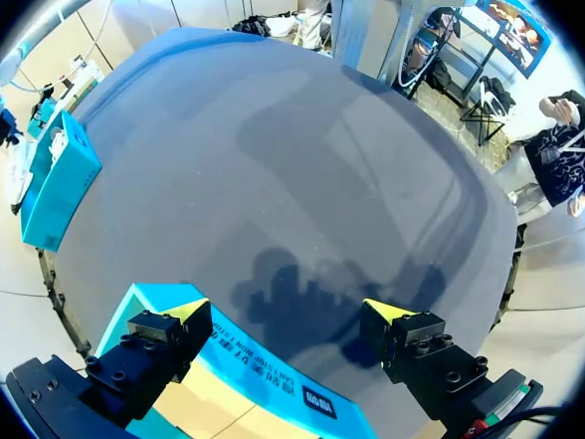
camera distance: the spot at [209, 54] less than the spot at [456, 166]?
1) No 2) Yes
1
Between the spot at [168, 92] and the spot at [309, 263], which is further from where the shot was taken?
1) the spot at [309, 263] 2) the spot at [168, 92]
2
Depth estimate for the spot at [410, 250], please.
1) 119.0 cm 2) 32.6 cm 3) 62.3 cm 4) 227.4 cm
2
